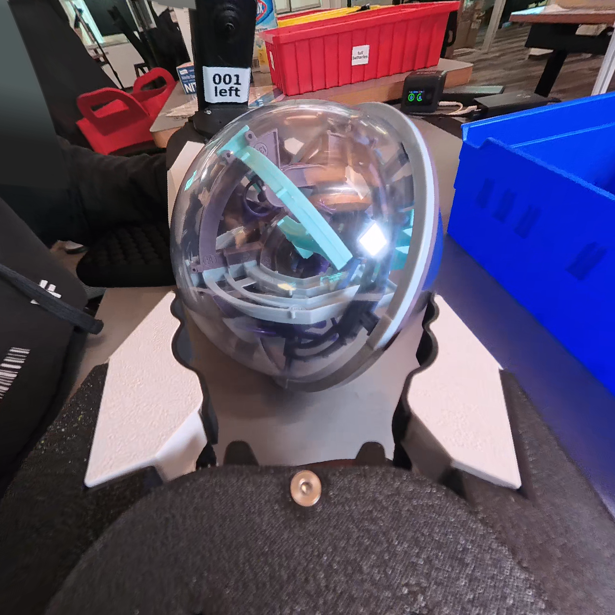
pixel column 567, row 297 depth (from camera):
0.17 meters.
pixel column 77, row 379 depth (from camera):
0.22 meters.
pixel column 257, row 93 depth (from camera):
0.67 meters.
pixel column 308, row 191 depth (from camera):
0.12 meters.
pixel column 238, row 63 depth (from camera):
0.21 meters.
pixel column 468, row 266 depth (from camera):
0.25 meters.
